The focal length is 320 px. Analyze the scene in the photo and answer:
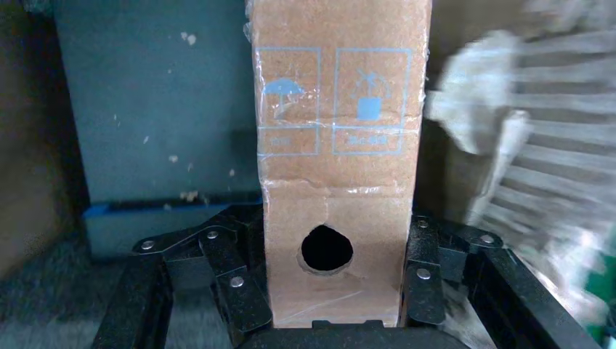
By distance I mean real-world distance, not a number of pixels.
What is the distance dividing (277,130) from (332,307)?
68mm

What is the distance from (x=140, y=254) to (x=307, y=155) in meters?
0.063

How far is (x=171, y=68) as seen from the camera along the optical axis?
22.1 cm

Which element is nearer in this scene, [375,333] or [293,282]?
[375,333]

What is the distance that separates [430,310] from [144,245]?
3.59 inches

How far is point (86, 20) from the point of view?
205 mm

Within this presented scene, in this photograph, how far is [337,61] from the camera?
0.094 meters

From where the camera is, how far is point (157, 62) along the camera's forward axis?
0.716 feet

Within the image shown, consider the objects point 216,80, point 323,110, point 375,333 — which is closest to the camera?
point 375,333

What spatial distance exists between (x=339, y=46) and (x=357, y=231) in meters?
0.060

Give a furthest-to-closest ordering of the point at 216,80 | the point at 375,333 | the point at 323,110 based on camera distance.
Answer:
the point at 216,80, the point at 323,110, the point at 375,333

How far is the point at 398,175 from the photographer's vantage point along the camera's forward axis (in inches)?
4.08

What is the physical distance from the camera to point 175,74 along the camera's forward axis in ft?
0.731

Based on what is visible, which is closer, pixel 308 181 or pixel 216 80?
pixel 308 181

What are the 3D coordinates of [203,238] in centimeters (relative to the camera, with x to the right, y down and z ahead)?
(-3.7, 2.1, 11.0)

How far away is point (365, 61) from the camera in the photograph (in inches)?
3.69

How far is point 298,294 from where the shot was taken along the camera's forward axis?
0.381 feet

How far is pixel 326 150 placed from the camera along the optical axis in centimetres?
10.1

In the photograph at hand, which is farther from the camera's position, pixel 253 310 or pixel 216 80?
pixel 216 80

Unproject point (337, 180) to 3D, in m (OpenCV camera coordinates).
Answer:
(0.009, 0.001, 0.104)

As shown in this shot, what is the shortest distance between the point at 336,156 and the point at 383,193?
0.067 ft

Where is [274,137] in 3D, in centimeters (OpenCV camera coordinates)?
(-1.1, -1.3, 9.9)

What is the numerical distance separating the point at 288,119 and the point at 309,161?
0.048ft
